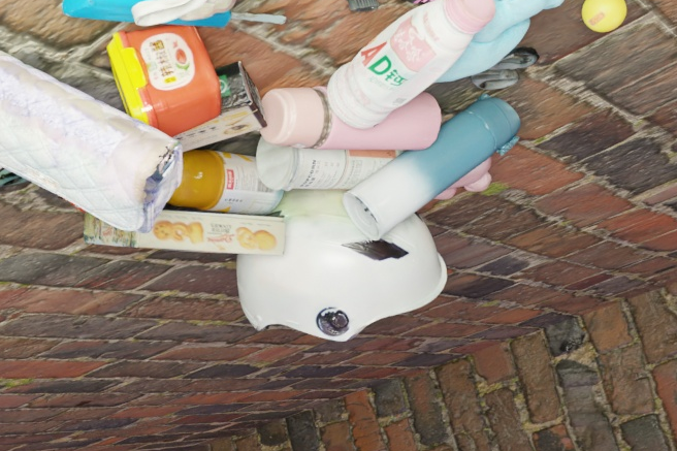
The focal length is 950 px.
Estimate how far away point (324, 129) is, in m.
0.966
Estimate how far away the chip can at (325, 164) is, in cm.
109.2
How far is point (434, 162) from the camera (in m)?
1.031
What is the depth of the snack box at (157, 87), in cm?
80.8
